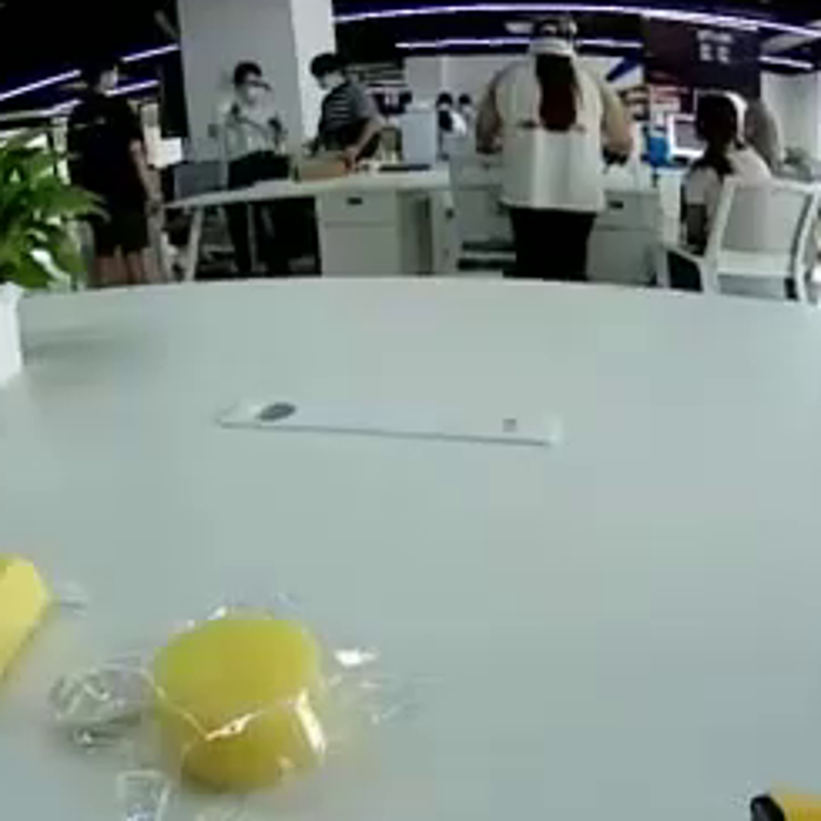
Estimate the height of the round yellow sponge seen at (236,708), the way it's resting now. 0.037m.
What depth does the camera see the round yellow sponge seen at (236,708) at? 0.276m.
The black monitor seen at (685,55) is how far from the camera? 2.369m.
